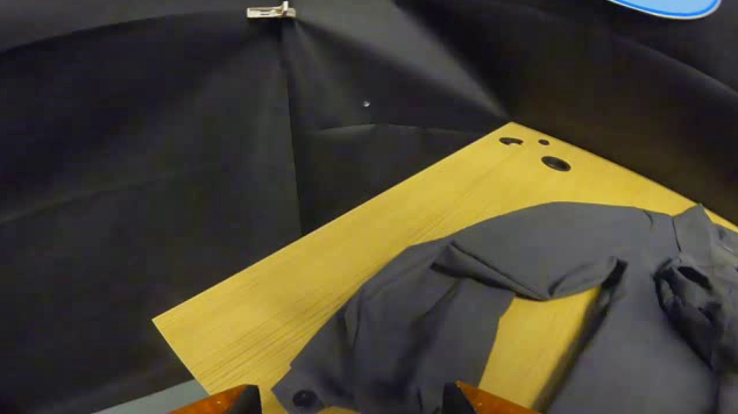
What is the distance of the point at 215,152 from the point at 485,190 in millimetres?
481

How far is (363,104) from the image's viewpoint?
0.73m

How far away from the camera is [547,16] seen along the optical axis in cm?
50.2

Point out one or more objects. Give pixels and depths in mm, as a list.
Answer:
- dark grey collared shirt (654, 358): 233 mm
- yellow wooden table (305, 288): 310 mm

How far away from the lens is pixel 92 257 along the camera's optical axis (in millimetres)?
569

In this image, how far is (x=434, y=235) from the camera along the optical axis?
39.4 cm

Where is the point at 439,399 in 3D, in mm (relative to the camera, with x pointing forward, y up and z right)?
(216, -145, 49)

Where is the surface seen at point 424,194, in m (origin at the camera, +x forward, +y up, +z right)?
(0.469, 0.018, 0.070)

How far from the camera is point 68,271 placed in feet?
1.78

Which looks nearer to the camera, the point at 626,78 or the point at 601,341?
the point at 601,341

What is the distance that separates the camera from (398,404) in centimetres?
21.2

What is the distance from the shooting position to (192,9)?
0.48 metres

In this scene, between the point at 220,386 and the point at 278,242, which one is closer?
the point at 220,386

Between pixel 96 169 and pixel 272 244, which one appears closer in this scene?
pixel 96 169

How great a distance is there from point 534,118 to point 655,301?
514 mm

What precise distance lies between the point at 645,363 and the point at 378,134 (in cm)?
66.2

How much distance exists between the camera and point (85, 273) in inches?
22.46

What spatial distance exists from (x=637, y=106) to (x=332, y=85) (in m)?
0.57
